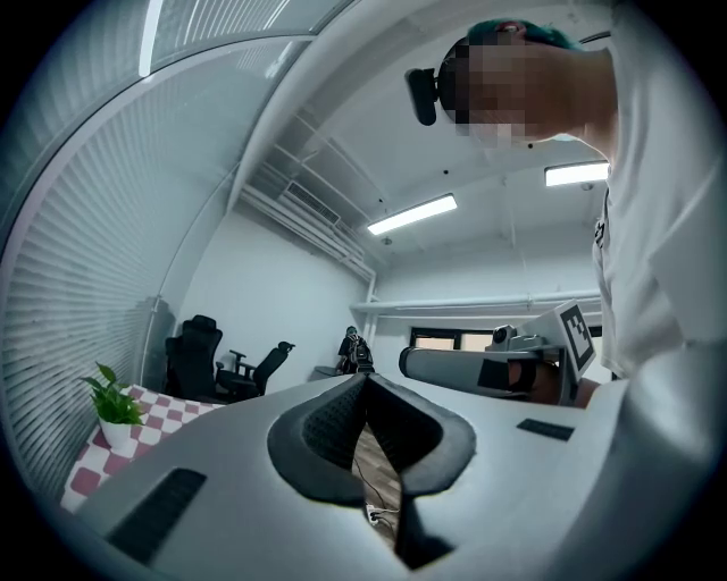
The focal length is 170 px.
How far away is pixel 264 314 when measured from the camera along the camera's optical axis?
2.464m

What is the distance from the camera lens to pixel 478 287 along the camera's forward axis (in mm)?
2579

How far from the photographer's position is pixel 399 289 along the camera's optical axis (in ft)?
11.796

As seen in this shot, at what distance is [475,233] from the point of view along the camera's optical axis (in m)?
2.699

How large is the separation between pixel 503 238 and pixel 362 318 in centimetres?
340.0

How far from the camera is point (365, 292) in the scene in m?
4.288

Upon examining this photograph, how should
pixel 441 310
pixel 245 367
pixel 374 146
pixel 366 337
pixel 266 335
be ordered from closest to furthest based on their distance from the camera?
pixel 245 367 < pixel 374 146 < pixel 266 335 < pixel 441 310 < pixel 366 337

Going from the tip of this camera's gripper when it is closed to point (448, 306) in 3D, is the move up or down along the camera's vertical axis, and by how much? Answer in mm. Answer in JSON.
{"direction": "down", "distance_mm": 198}

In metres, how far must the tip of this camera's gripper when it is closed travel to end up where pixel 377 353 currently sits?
3.734

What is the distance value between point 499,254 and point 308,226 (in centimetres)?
326.3

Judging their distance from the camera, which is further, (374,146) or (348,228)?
(348,228)

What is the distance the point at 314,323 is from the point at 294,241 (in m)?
1.596

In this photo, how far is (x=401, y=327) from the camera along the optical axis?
11.557 feet

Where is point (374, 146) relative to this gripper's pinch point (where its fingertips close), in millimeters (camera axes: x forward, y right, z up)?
(1755, 115, 1947)

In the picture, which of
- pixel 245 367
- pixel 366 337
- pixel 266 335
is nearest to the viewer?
pixel 245 367

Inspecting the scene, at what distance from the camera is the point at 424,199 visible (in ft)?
7.216

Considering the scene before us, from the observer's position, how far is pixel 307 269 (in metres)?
3.109

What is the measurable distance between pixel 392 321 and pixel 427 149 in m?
3.176

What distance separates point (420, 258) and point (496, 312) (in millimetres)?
1841

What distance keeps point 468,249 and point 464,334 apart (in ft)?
5.233

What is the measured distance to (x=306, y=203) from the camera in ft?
7.354

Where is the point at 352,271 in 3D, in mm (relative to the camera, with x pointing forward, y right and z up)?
(3997, -289, 431)

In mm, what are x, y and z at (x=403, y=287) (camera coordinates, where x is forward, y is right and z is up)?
(3537, 818, 49)

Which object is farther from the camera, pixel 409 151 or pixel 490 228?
pixel 490 228

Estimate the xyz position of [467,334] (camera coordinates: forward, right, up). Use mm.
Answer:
(2772, 1852, -803)

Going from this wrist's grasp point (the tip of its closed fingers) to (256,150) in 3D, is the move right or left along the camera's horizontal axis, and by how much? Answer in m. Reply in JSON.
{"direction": "left", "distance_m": 1.090}
